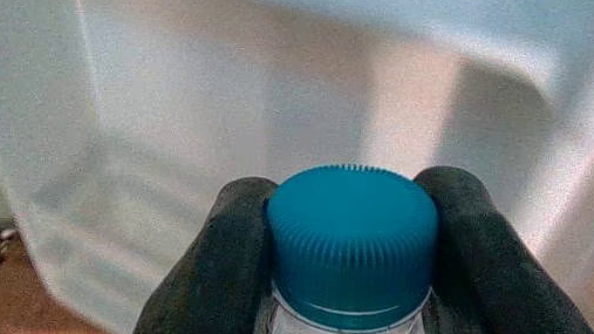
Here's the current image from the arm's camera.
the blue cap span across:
25 mm
